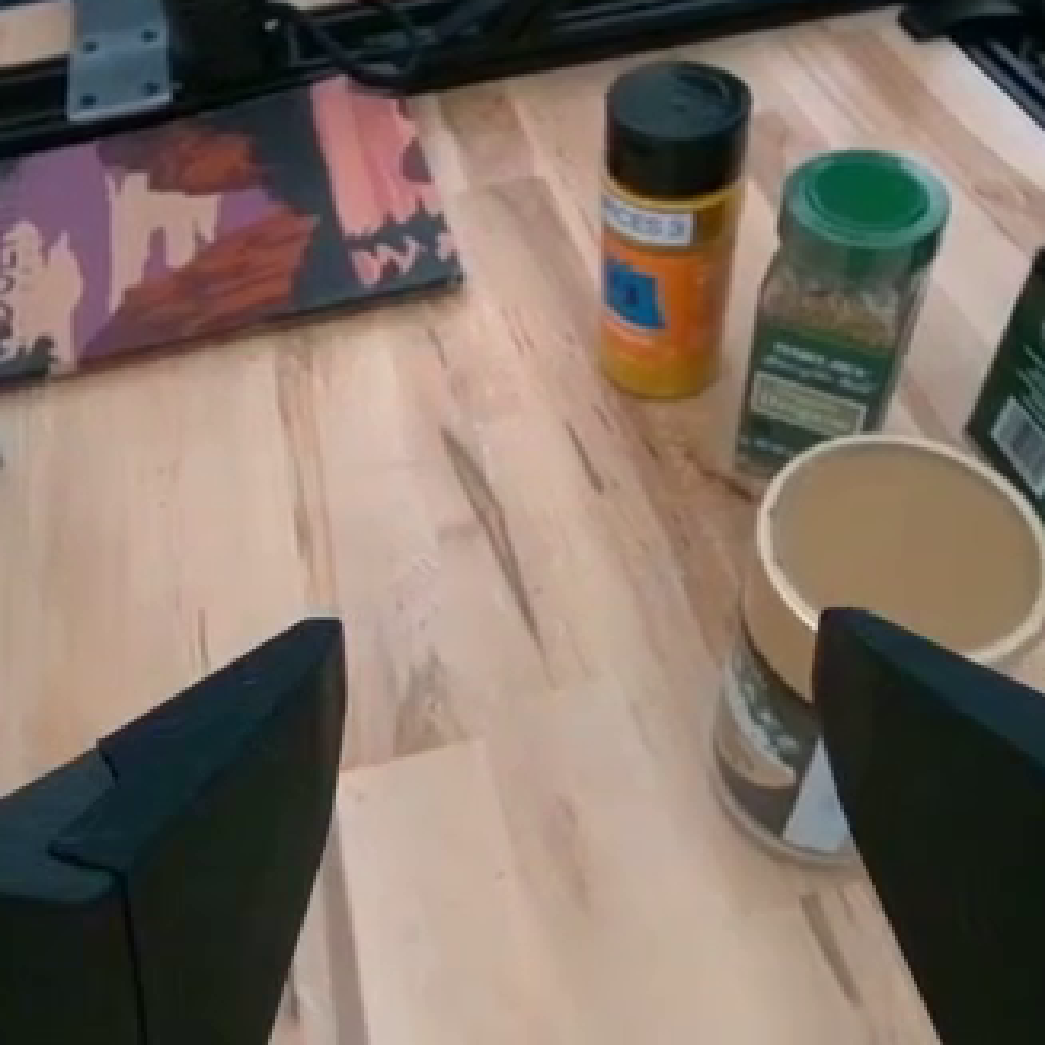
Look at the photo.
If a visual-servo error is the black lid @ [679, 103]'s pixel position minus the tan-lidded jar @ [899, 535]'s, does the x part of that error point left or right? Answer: left
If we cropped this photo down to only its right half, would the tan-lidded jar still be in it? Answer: yes
